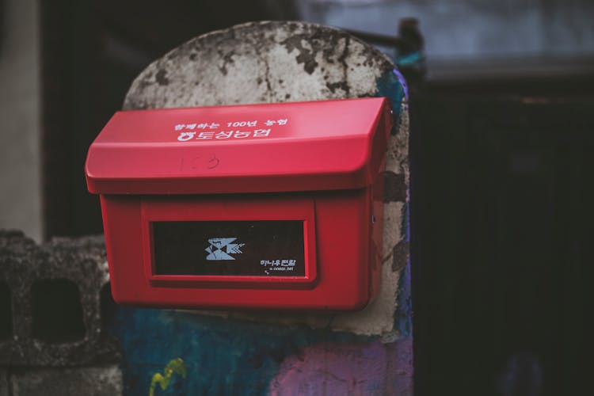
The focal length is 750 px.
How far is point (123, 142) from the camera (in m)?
0.979
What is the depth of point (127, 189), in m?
0.947
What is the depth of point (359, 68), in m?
1.055
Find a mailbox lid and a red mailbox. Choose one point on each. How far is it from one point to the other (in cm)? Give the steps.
Mailbox lid: pixel (242, 147), depth ≈ 92.4 cm
Red mailbox: pixel (245, 205), depth ≈ 93.1 cm
Difference across the image ≈ 7.2 cm
Depth difference = 93.1 − 92.4 = 0.7 cm
Straight-line distance = √(difference across the image² + depth difference²) = √(7.2² + 0.7²) = 7.2 cm
